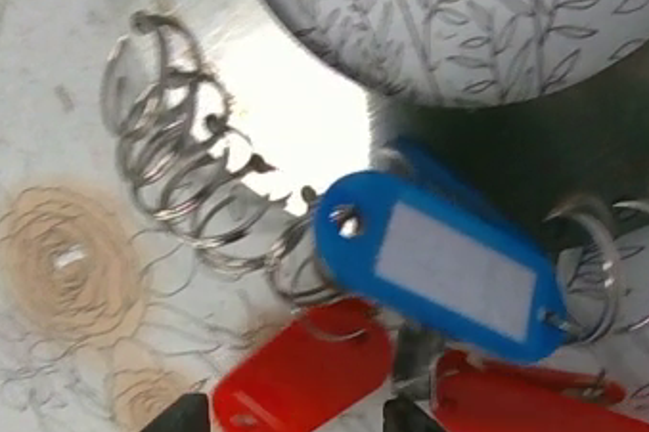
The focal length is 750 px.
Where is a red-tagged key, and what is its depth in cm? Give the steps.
Location: (326, 360)
Edges: (276, 337), (333, 418)
Apparent size = √((333 − 276)² + (418 − 337)²) = 99 px
Physical size ≈ 2.1 cm
Depth = focal length × physical size ÷ apparent size = 750 × 2.1 ÷ 99 = 15.9 cm
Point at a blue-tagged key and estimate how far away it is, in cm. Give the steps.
Location: (458, 272)
Edges: (319, 203), (564, 318)
Apparent size = √((564 − 319)² + (318 − 203)²) = 271 px
Physical size ≈ 4.7 cm
Depth = focal length × physical size ÷ apparent size = 750 × 4.7 ÷ 271 = 13.0 cm
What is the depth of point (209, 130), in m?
0.15
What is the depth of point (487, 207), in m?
0.13
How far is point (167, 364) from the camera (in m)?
0.17
